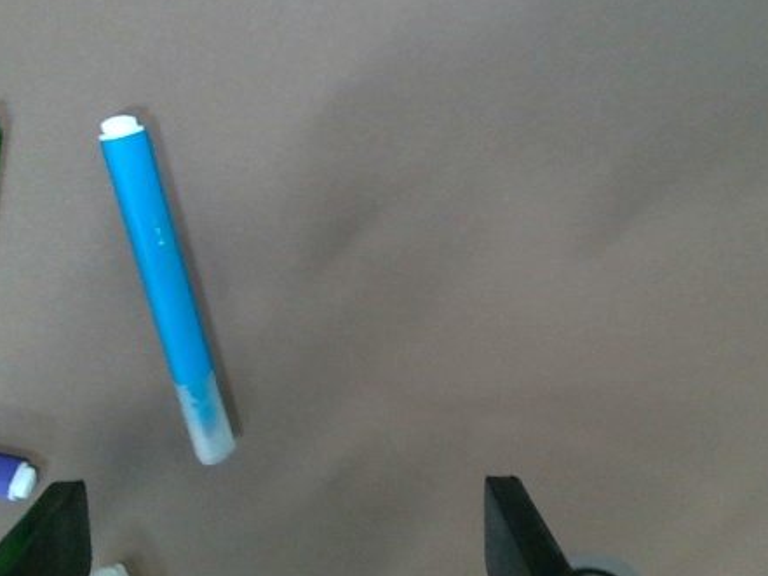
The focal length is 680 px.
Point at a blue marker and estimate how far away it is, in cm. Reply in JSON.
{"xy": [128, 150], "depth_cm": 22.1}
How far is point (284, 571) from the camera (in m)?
0.287
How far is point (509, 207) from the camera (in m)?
0.243
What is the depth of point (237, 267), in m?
0.248
